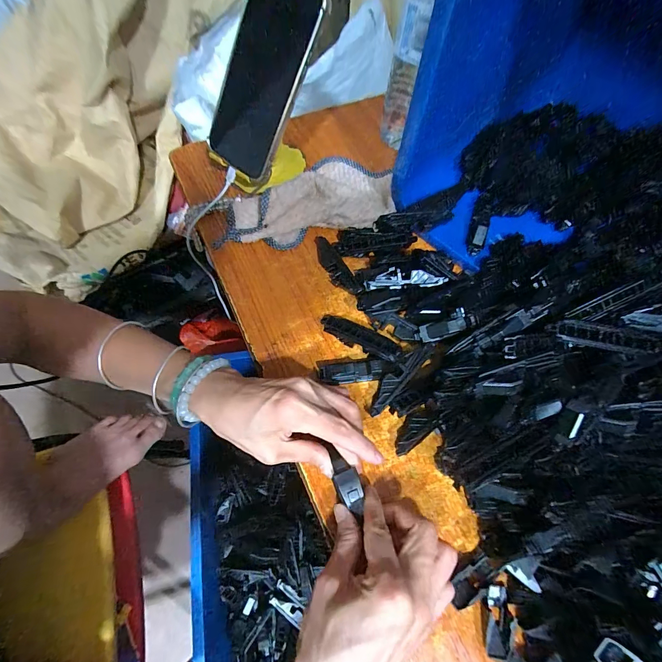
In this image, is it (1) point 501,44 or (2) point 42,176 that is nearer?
(1) point 501,44

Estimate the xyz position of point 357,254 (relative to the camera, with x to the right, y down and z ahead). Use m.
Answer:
(0.029, -0.084, 0.368)

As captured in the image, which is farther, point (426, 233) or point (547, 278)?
point (426, 233)

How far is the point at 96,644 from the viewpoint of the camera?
375mm

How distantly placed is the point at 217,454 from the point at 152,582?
1.283ft

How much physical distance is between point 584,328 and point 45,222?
2.679 ft

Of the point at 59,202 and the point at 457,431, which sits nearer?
the point at 457,431

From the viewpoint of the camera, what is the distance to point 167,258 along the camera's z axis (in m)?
0.69

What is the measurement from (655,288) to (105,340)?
47.2cm

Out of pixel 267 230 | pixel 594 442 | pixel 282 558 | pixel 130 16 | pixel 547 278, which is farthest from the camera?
pixel 130 16

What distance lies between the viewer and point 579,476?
9.28 inches

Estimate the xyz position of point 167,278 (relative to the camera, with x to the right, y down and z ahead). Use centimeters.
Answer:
(-34.1, -11.0, 70.3)

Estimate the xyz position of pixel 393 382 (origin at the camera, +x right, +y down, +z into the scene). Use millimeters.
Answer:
(54, 45, 292)

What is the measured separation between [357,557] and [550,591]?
139 mm

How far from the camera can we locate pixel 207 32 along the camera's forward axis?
62.6 centimetres

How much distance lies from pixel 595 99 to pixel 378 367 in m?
0.45

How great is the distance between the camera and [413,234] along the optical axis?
0.36 m

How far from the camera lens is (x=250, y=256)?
1.195 feet

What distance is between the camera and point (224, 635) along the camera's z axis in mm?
516

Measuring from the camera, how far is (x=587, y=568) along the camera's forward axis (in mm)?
229

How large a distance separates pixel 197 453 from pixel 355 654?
47.2 centimetres

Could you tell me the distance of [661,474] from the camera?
10.09 inches

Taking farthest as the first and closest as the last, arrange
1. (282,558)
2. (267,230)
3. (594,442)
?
(282,558)
(267,230)
(594,442)
